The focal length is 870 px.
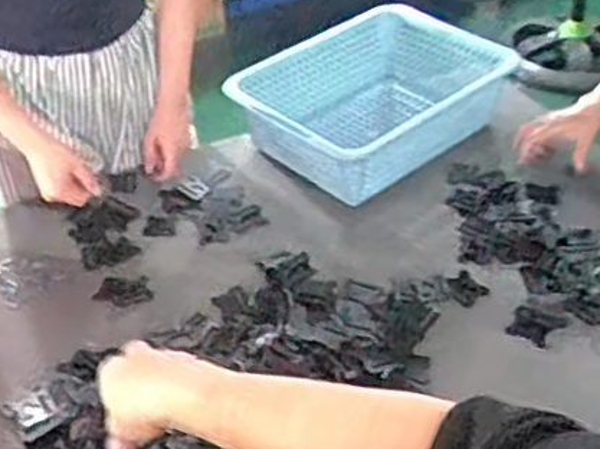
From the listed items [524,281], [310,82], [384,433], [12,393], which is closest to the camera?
[384,433]

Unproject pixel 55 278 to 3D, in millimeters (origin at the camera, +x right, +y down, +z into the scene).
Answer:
(-338, 75, 1202)

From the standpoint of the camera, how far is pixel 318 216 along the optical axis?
4.261ft

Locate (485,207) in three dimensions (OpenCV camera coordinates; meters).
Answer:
(0.283, -0.025, 1.334)

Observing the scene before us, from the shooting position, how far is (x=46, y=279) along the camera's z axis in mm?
1202

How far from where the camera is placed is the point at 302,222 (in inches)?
50.66

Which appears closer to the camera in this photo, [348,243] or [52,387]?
[52,387]

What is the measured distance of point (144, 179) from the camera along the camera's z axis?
135.2 cm

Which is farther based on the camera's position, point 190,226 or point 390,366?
point 190,226

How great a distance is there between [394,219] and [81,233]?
460 mm

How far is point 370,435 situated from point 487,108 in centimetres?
103.6

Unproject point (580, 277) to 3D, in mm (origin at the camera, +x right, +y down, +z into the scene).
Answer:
(383, 71, 1202)

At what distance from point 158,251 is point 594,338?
0.600 meters

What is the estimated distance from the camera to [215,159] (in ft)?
4.685

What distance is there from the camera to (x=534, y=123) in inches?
55.31

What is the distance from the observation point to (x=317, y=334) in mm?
1082

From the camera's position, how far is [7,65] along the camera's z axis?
1195 millimetres

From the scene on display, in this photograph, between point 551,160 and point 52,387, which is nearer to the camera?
point 52,387

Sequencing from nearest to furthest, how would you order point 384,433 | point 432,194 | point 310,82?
1. point 384,433
2. point 432,194
3. point 310,82

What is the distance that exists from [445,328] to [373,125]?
1.849 feet

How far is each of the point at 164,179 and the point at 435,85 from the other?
56.5cm

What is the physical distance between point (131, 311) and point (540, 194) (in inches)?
25.31

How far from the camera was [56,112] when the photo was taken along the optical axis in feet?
4.127
